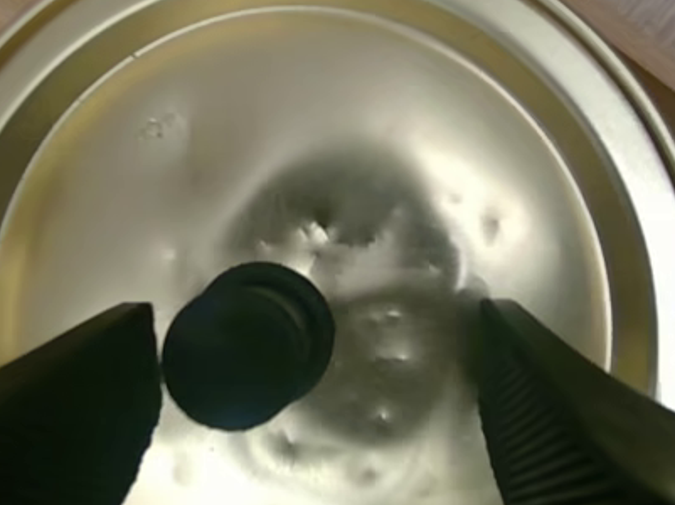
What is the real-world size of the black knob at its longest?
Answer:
3.2 centimetres, roughly.
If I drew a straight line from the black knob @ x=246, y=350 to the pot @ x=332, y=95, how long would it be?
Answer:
Around 5.5 centimetres, point to point.
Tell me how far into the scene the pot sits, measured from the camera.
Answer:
I'd estimate 13.7 centimetres.
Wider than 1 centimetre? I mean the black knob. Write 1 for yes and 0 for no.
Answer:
1
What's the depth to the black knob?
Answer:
That's 10.5 centimetres.
